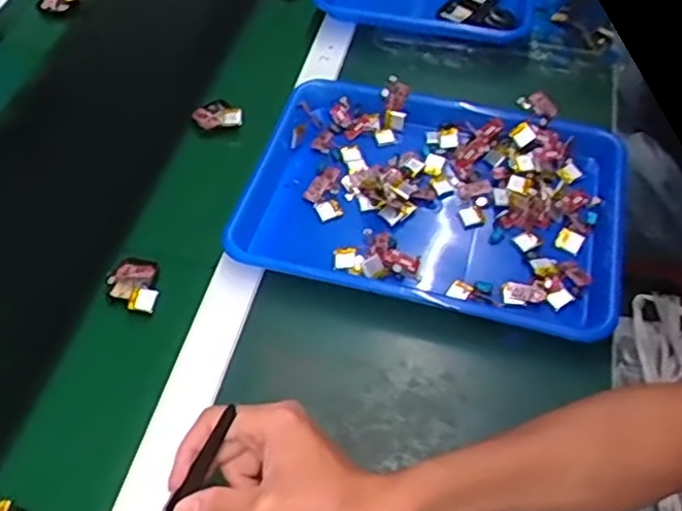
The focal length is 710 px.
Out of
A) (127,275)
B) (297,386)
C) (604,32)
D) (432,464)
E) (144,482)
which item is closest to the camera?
(432,464)

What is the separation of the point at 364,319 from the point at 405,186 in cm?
14.3

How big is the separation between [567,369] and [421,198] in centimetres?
20.3

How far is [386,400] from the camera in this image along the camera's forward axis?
54.2cm

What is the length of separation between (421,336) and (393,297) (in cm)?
4.6

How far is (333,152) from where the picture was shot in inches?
27.23

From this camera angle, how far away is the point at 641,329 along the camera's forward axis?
0.896 meters

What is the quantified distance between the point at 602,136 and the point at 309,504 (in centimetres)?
44.6

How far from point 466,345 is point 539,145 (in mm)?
230

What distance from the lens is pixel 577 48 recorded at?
2.644ft

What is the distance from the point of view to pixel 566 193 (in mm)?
655

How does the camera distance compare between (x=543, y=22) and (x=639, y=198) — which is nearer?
(x=543, y=22)

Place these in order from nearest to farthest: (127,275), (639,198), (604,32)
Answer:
(127,275), (604,32), (639,198)

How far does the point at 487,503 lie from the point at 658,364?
0.509 m

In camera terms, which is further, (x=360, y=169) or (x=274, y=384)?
(x=360, y=169)

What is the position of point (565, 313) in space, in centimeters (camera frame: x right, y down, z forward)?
(18.3, 4.7, 57.9)

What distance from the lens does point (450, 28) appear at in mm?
782

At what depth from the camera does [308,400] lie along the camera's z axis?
0.539 metres

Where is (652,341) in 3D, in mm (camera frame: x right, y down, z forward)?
(387, 107, 883)

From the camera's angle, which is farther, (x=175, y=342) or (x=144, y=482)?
(x=144, y=482)

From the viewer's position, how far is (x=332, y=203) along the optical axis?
0.648 metres

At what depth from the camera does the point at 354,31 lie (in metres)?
0.803

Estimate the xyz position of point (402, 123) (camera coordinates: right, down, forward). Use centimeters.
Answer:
(6.2, -13.4, 71.8)
